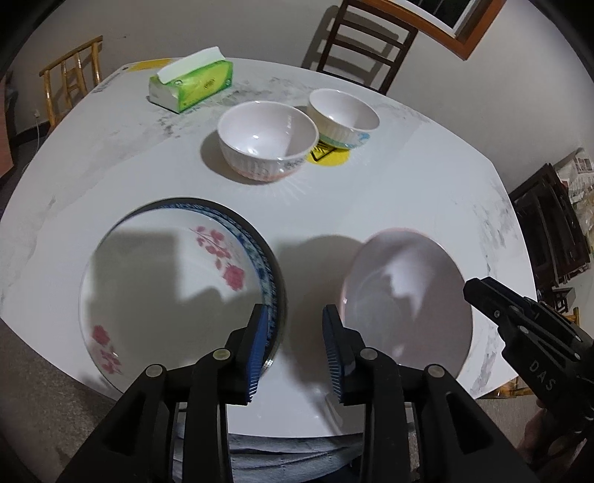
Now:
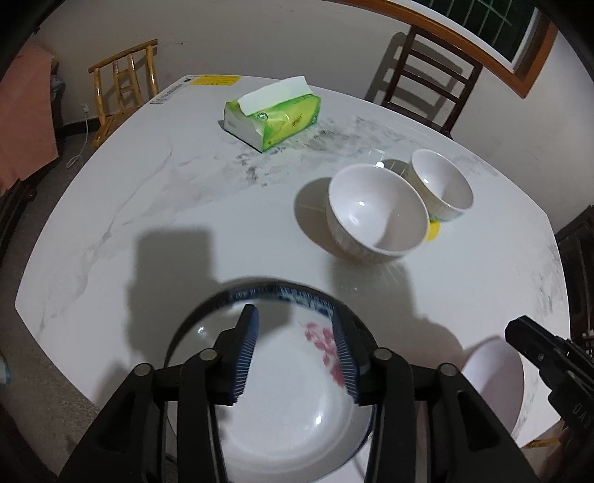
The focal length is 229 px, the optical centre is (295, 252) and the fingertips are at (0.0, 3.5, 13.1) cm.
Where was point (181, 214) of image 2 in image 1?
[108, 171]
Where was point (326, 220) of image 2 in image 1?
[219, 148]
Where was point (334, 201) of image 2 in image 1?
[226, 133]
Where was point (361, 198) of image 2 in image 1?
[254, 131]
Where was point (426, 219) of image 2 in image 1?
[315, 132]
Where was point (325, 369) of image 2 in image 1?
[218, 273]
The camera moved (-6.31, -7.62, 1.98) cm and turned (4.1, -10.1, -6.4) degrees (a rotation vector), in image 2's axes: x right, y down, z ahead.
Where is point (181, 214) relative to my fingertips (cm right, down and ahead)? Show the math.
Match in image 1: (108, 171)
Lens distortion: too large to triangulate
Depth by eye ≈ 25.7 cm
Right of the camera ≈ -14.3 cm
Down from the camera ≈ -4.7 cm
From the fingertips = (right, down, depth) − fingertips = (-14.3, -4.7, 25.7) − (0.0, 3.5, 13.1) = (-14.3, -8.2, 12.6) cm
Between the fingers? no
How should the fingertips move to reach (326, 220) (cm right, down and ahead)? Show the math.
Match in image 1: (219, 148)
Lens distortion: too large to triangulate
Depth by eye ≈ 23.5 cm
Right of the camera = (x − centre x) × depth ÷ focal length = (326 − 295) × 23.5 ÷ 229 = 3.2 cm
Down from the camera = (y − centre y) × depth ÷ focal length = (220 − 252) × 23.5 ÷ 229 = -3.3 cm
From the fingertips = (right, down, depth) − fingertips = (3.2, -3.3, 23.5) − (0.0, 3.5, 13.1) = (3.2, -6.8, 10.4) cm
Between the fingers? no
